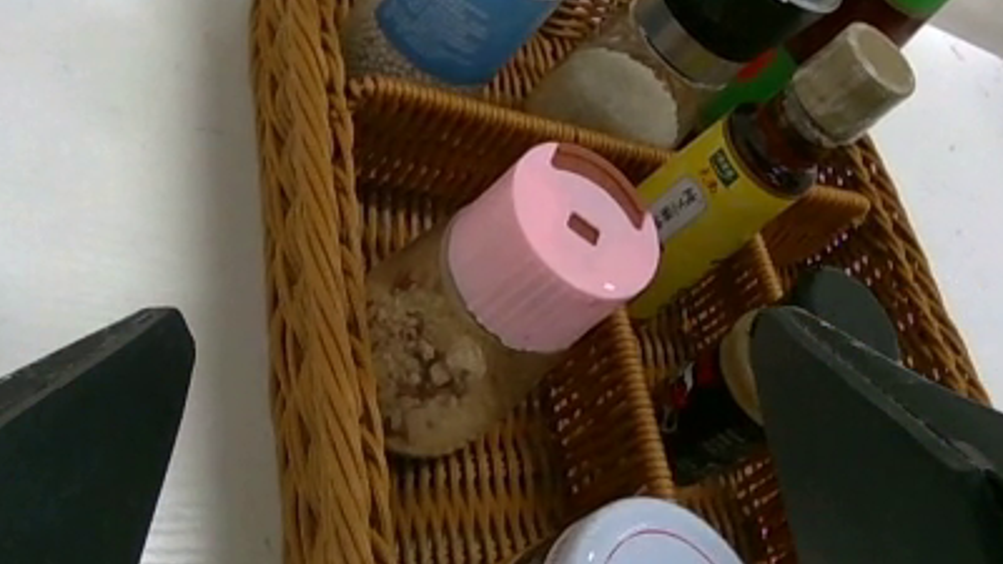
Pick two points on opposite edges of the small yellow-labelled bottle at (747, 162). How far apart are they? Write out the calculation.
Physical size ≈ 3.7 cm
Opposite edges: (716, 124), (787, 209)
Size in the image = sqrt((787 - 716)^2 + (209 - 124)^2) = 111 px
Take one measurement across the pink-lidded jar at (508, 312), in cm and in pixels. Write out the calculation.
Physical size ≈ 4.9 cm
Opposite edges: (442, 226), (550, 367)
Size in the image = sqrt((550 - 442)^2 + (367 - 226)^2) = 178 px
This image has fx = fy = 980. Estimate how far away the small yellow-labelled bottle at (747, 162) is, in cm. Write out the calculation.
Distance from the camera = focal length * physical size / size in the image = 980 * 3.7 / 111 = 32.7 cm
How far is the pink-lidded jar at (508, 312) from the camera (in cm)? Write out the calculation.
Distance from the camera = focal length * physical size / size in the image = 980 * 4.9 / 178 = 27.0 cm
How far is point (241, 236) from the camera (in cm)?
33.4
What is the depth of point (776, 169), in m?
0.318
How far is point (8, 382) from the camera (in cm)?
11.0
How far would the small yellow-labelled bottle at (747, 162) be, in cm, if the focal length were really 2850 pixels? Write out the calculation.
Distance from the camera = focal length * physical size / size in the image = 2850 * 3.7 / 111 = 95.0 cm
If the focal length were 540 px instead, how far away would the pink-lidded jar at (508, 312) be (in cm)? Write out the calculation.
Distance from the camera = focal length * physical size / size in the image = 540 * 4.9 / 178 = 14.9 cm
